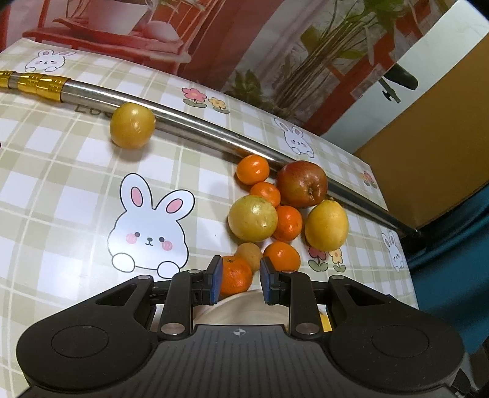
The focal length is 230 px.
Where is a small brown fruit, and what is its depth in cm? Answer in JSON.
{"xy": [249, 254], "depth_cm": 19.4}
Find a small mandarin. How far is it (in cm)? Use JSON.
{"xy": [234, 275], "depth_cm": 16.9}
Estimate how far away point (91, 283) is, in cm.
13.4
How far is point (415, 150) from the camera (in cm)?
47.6
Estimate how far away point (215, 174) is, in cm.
25.3
